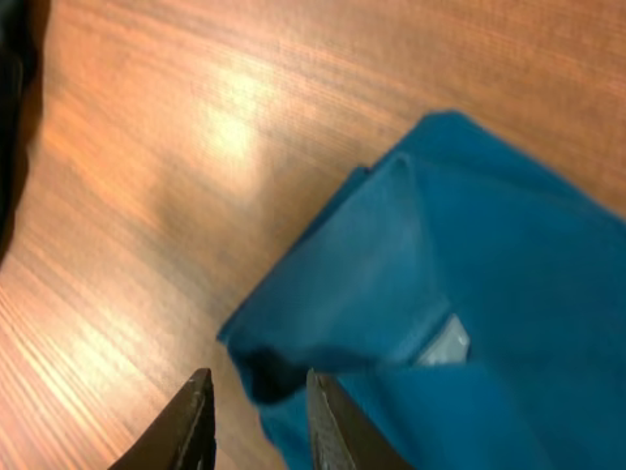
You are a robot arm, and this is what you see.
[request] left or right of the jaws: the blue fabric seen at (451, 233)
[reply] right
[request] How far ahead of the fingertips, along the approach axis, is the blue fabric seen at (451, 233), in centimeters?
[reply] 11.8 cm
